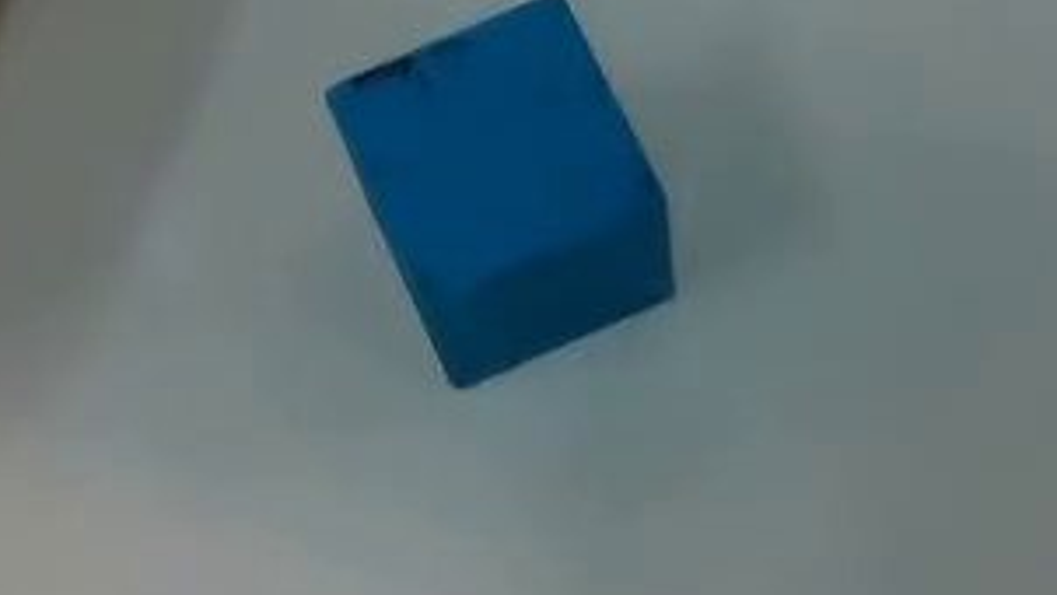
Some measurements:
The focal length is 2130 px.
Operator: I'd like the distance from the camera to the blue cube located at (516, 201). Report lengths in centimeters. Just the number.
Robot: 38.9
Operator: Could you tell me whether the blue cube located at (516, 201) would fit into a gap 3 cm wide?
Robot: No.
